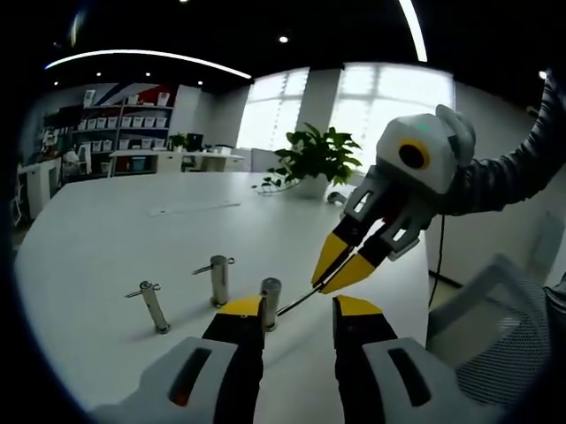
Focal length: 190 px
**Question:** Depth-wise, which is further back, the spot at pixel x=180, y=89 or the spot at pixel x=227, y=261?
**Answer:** spot at pixel x=180, y=89

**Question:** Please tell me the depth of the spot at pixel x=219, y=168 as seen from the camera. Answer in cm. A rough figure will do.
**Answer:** 318

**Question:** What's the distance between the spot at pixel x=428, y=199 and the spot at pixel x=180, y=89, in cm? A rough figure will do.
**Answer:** 593

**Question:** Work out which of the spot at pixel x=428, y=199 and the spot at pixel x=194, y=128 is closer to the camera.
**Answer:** spot at pixel x=428, y=199

